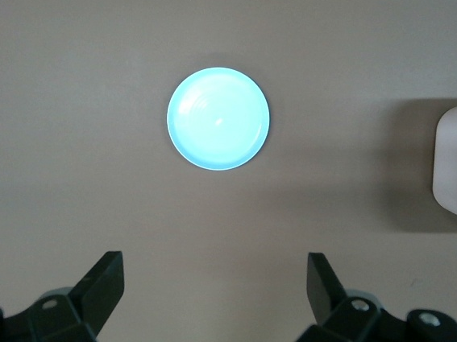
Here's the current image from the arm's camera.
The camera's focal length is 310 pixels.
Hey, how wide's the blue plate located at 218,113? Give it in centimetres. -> 18.7 centimetres
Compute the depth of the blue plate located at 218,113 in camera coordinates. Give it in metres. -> 0.578 metres
